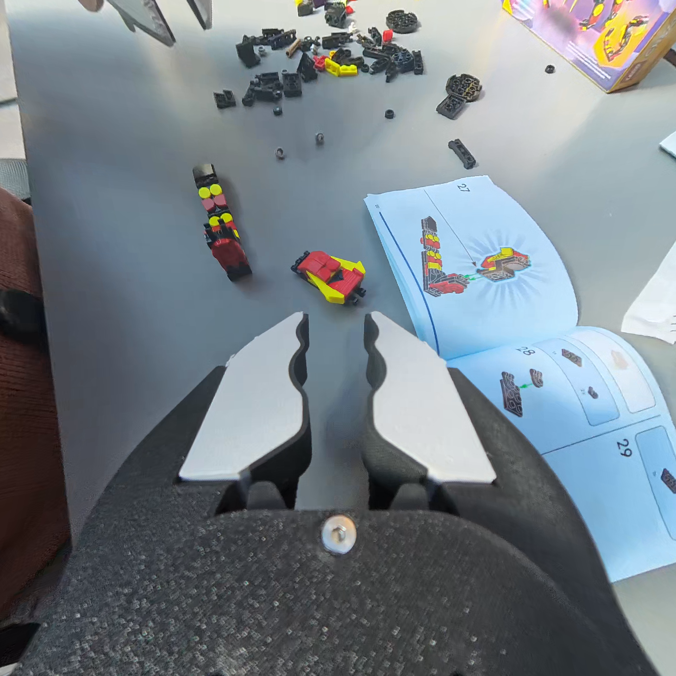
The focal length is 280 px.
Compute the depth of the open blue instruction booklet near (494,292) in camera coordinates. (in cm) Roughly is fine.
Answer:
The camera is 18 cm from the open blue instruction booklet near (494,292).
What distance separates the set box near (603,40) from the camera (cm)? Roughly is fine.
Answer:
About 25 cm.
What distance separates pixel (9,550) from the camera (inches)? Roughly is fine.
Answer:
It's about 8 in away.
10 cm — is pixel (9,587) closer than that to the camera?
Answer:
nope
